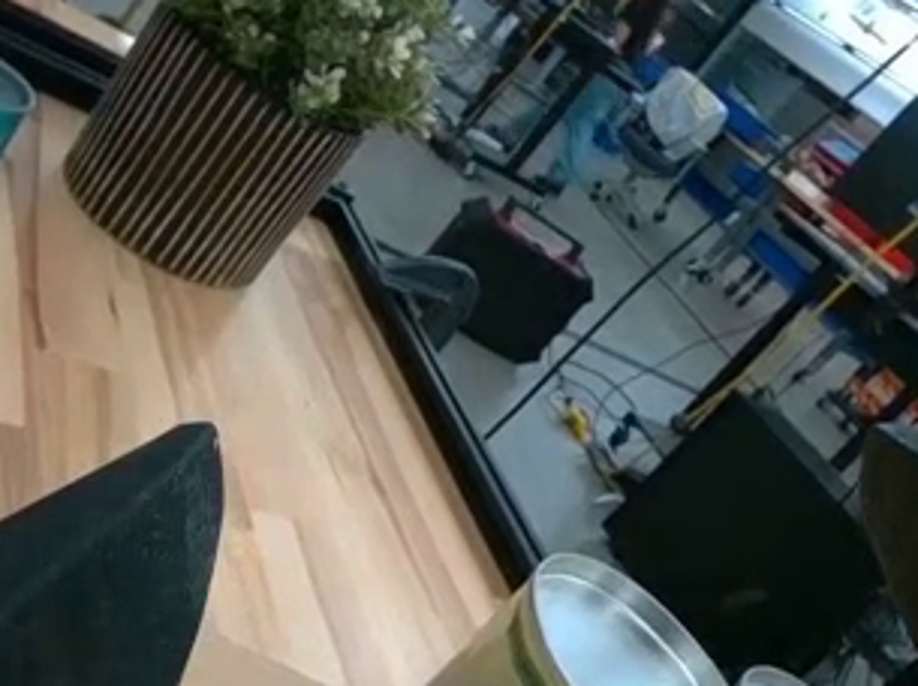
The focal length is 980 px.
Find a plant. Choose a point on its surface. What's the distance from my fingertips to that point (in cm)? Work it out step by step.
Where the fingertips would meet: pixel (559, 459), depth ≈ 10.9 cm
Plant: pixel (263, 61), depth ≈ 47.9 cm
Forward = object depth - fingertip depth = 47.9 - 10.9 = 37.0 cm
Right of the fingertips ≈ -10.9 cm
Down from the fingertips ≈ -13.2 cm
Straight-line distance = sqrt(forward^2 + right^2 + down^2) = sqrt(37.0^2 + (-10.9)^2 + (-13.2)^2) = 40.8 cm
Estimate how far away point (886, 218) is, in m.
2.75
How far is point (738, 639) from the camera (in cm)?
225.1
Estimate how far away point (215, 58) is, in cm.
47.8
